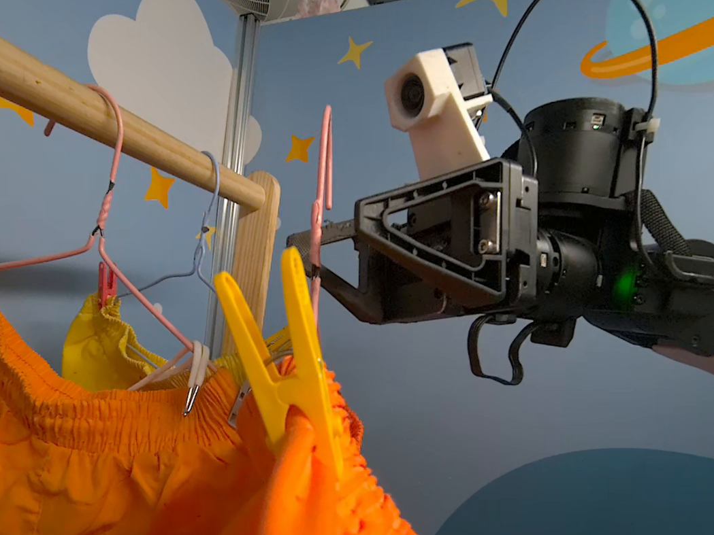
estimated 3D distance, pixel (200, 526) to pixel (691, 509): 67.1 centimeters.
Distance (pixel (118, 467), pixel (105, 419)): 3.3 centimeters.
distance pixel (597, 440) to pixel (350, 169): 53.5 centimeters.
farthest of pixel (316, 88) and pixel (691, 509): Pixel (316, 88).
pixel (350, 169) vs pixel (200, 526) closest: Pixel (200, 526).
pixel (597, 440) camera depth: 68.8 centimeters.
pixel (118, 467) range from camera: 28.0 centimeters.
